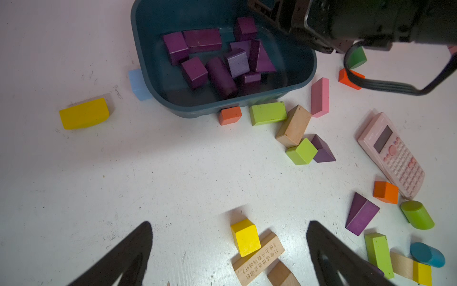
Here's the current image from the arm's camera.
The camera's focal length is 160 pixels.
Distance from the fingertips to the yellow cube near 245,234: 0.132 meters.
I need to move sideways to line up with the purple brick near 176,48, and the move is 0.075 meters left.
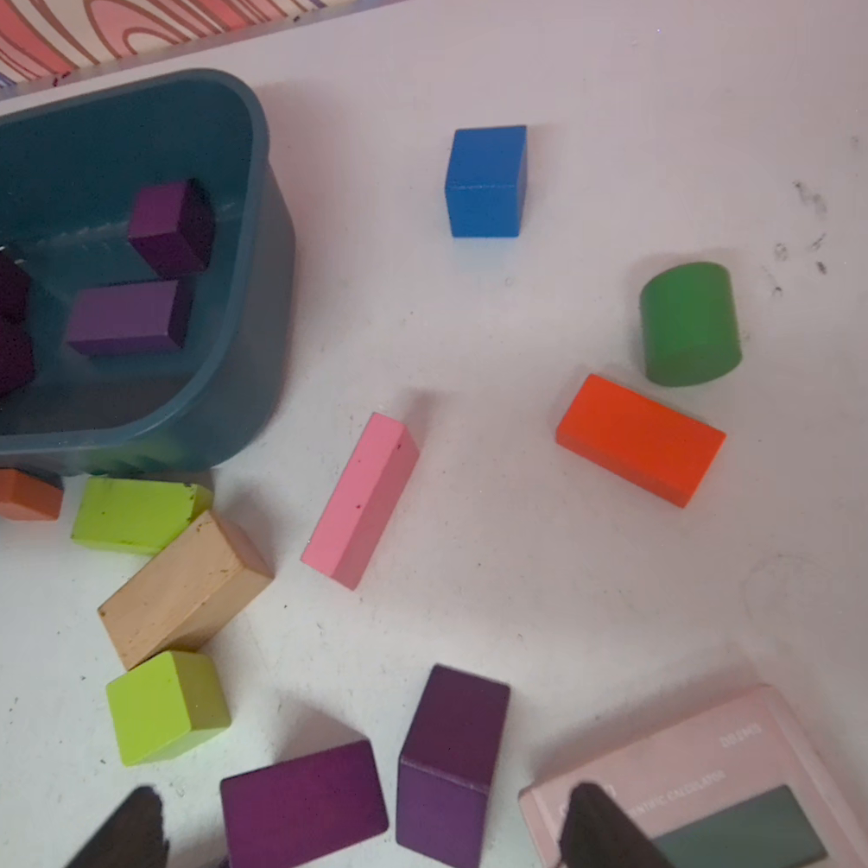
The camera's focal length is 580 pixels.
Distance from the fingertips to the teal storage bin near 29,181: 0.348 meters.
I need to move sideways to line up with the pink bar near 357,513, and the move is 0.003 meters left.
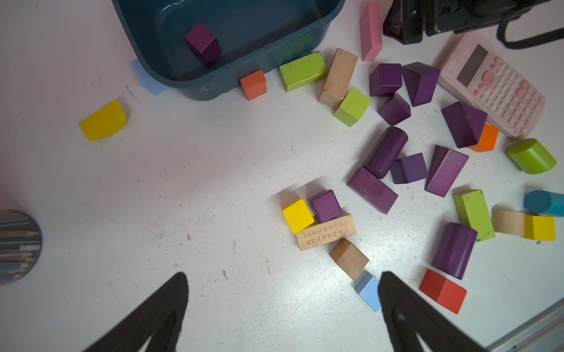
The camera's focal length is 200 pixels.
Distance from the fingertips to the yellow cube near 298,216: 0.136 meters.
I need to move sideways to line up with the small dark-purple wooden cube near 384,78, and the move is 0.128 meters right.
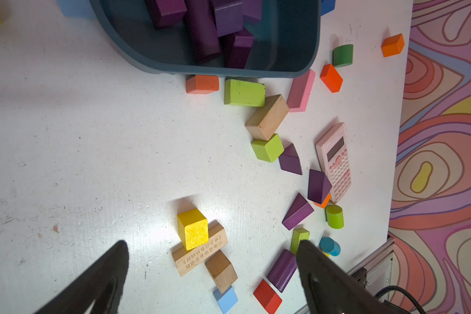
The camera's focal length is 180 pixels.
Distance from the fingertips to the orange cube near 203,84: 0.154 meters.
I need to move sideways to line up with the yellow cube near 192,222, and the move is 0.023 meters left.
